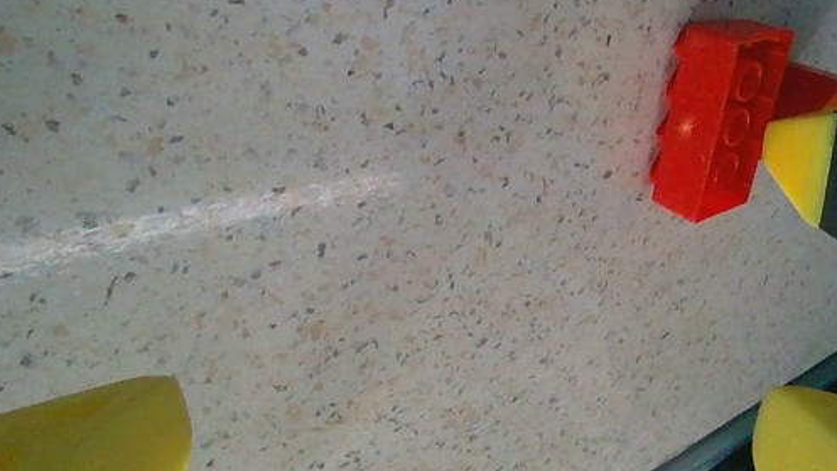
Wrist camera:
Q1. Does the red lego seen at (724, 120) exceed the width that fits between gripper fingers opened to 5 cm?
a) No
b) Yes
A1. a

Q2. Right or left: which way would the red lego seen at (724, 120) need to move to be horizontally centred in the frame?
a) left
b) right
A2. a

